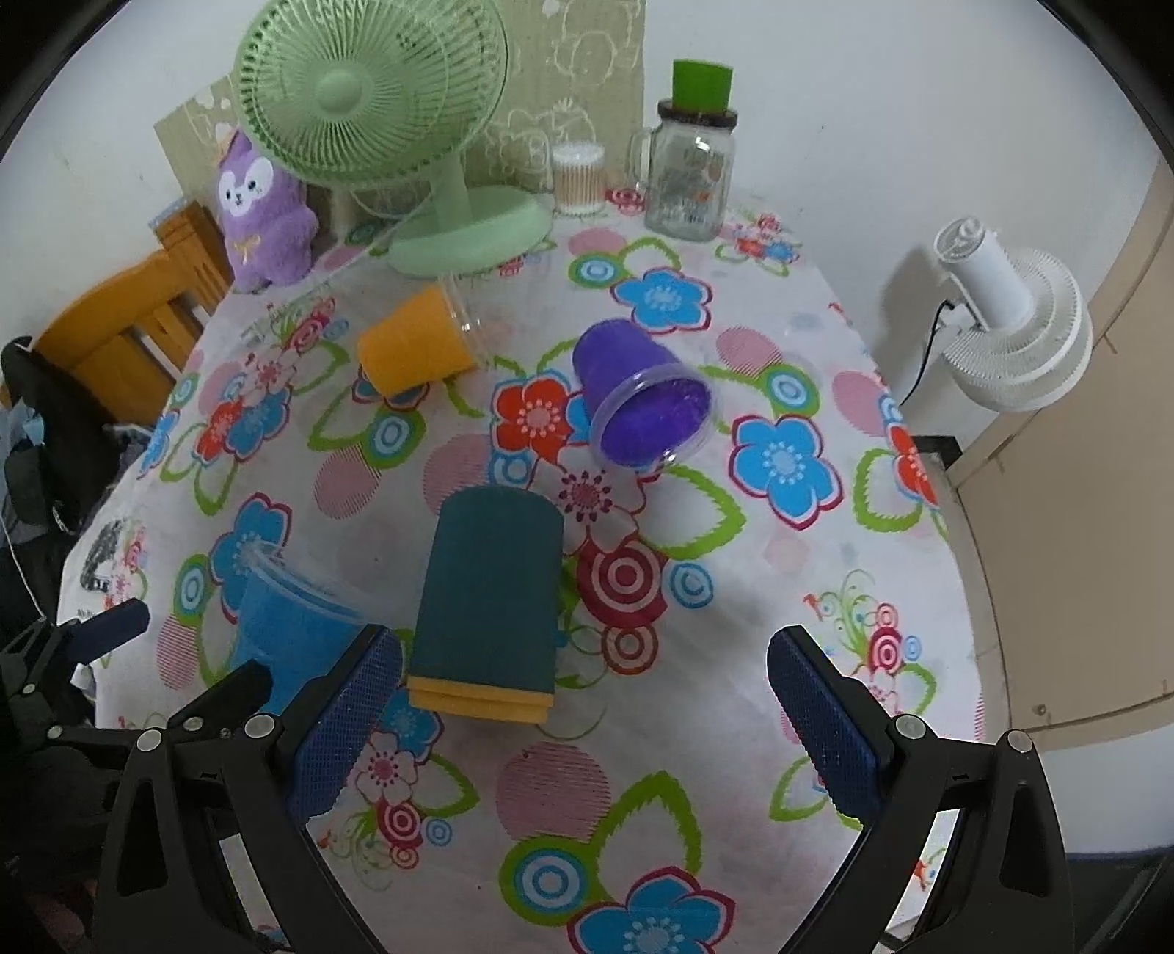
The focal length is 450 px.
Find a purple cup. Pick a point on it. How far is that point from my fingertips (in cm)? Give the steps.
Where the fingertips would meet: pixel (587, 626), depth ≈ 12.9 cm
Purple cup: pixel (629, 365), depth ≈ 22.8 cm
Ahead = object depth − fingertip depth = 22.8 − 12.9 = 9.9 cm
Right of the fingertips ≈ 2.3 cm
Down from the fingertips ≈ -10.8 cm
Straight-line distance = √(ahead² + right² + down²) = √(9.9² + 2.3² + (-10.8)²) = 14.8 cm
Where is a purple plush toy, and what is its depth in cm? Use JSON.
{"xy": [266, 220], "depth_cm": 33.0}
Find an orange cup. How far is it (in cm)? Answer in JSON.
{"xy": [430, 339], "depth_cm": 26.5}
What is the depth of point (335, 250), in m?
0.428
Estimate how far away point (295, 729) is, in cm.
6.4
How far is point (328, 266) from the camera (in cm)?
41.0
